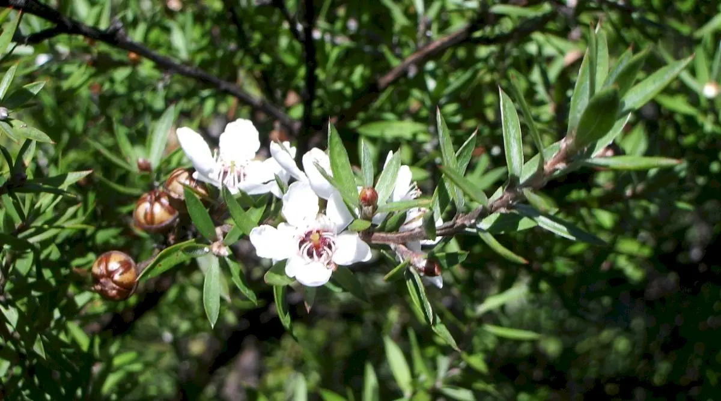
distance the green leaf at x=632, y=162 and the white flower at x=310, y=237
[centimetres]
4.3cm
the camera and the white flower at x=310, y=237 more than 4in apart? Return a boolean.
True
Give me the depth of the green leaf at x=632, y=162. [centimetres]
11.8cm
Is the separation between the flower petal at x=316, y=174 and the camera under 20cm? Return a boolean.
True
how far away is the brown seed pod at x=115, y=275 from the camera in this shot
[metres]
0.141m
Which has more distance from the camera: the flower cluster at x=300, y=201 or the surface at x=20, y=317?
The surface at x=20, y=317
